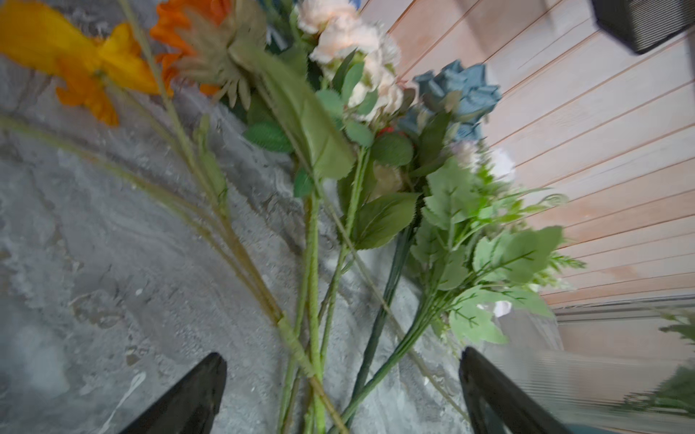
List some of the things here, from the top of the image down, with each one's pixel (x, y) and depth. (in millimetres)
- orange artificial flower: [173, 18]; 143 mm
- blue artificial flower: [479, 98]; 264 mm
- green leafy artificial stem: [304, 119]; 166 mm
- green leafy artificial stem: [450, 212]; 221 mm

